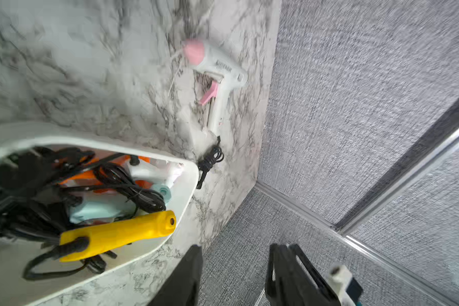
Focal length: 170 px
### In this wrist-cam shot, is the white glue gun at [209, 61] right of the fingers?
no

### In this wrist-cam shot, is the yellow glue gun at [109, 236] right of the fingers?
no

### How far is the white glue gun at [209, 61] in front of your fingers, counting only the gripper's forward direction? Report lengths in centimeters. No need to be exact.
22 cm

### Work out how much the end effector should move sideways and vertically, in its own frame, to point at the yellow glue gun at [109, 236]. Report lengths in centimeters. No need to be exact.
left 12 cm, down 4 cm

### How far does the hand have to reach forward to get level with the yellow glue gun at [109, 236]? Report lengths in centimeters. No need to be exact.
5 cm

